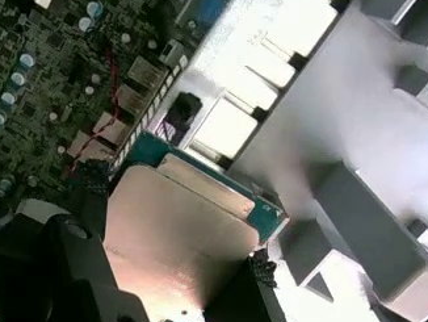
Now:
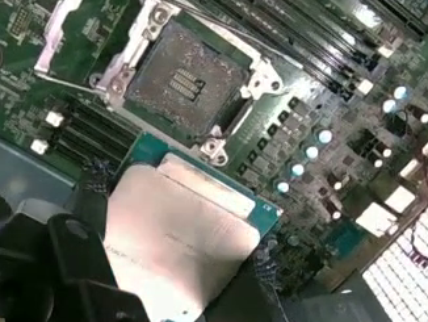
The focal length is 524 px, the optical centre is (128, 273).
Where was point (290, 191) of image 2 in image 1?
[14, 125]
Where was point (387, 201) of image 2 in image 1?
[97, 130]
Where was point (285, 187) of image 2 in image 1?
[0, 119]
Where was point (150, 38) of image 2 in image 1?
out of view
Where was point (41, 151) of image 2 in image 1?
out of view
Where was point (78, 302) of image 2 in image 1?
on the gripper
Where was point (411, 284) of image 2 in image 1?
hidden
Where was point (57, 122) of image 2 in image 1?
out of view
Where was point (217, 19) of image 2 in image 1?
out of view
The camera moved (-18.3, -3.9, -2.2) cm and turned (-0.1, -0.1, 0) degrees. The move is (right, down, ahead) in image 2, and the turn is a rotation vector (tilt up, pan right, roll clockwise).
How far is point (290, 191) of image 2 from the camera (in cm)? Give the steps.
Match in image 1: (14, 125)
Lens distortion: small
Corrected for the turn = (14, 125) rotated by (0.1, 0.1, 0) degrees = (15, 124)
Shift in x = 15 - 290 = -275 px
Pixels from centre = 15 - 128 = -113 px
Depth = (focal length × move right - pixels from centre × move ahead) / shift = (524 × (-18.3) - (-113) × (-2.2)) / (-275) = (-9589.2 - 248.6) / (-275) = -9837.8 / (-275) = 35.8 cm
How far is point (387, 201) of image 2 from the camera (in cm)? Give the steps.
Match in image 1: (97, 130)
Lens distortion: small
Corrected for the turn = (97, 130) rotated by (0.1, 0.1, 0) degrees = (98, 129)
Shift in x = 98 - 387 = -289 px
Pixels from centre = 98 - 128 = -30 px
Depth = (focal length × move right - pixels from centre × move ahead) / shift = (524 × (-18.3) - (-30) × (-2.2)) / (-289) = (-9589.2 - 66) / (-289) = -9655.2 / (-289) = 33.4 cm
